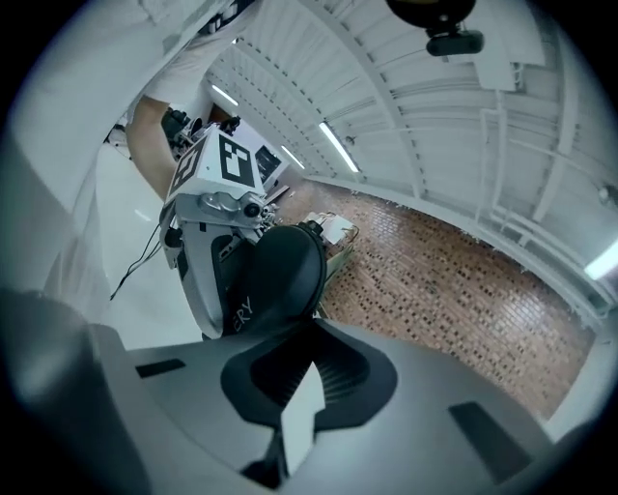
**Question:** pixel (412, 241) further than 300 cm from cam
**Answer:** No

